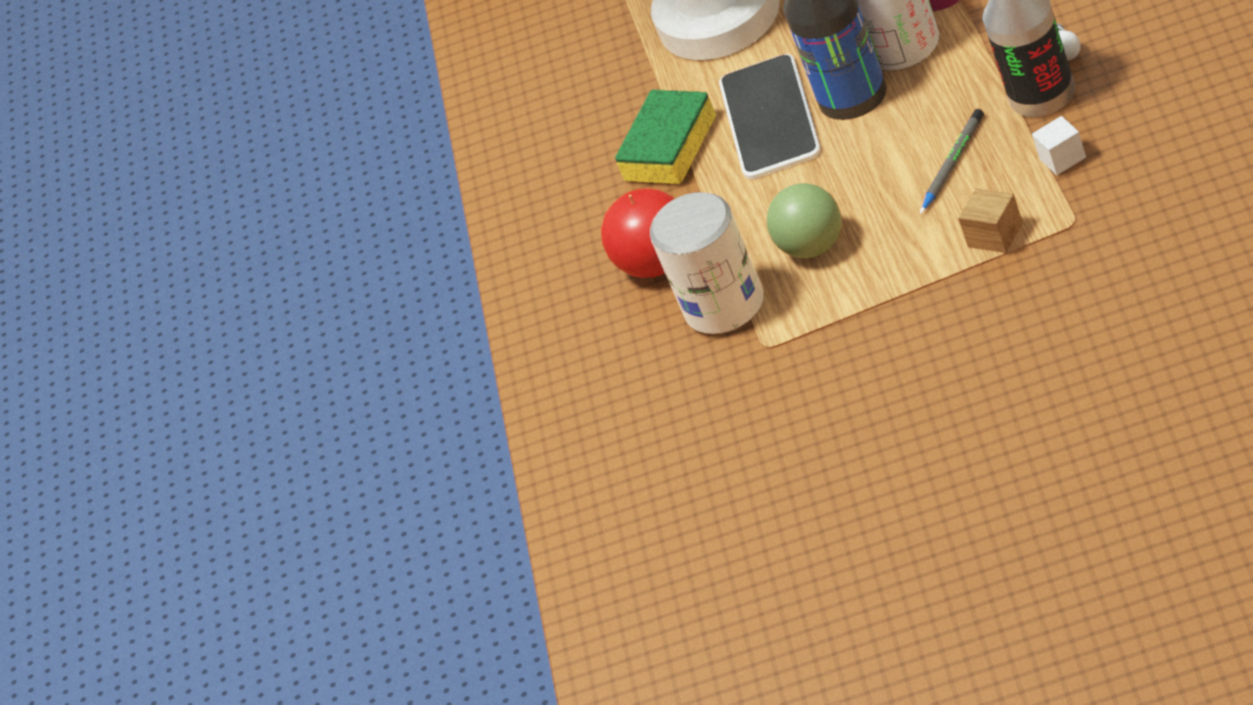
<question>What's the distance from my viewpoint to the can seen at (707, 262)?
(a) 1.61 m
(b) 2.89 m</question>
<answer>b</answer>
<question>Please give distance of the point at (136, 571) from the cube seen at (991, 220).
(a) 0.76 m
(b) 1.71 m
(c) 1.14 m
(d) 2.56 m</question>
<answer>b</answer>
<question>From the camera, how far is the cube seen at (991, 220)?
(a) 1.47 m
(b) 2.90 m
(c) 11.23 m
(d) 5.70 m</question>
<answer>b</answer>
